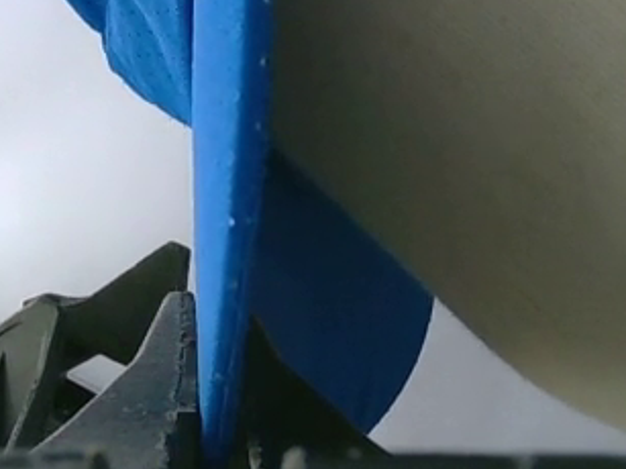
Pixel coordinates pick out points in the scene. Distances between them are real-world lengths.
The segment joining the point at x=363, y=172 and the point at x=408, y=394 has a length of 56.3 cm.
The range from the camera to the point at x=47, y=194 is 70.4 cm.
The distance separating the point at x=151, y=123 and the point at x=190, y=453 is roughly 57.2 cm.
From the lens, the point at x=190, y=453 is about 8.2 cm away.
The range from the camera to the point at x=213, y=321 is 8.5 cm.
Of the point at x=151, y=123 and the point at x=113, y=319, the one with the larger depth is the point at x=151, y=123.
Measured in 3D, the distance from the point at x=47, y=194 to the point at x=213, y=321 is 66.2 cm.
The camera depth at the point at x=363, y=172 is 13.4 cm.
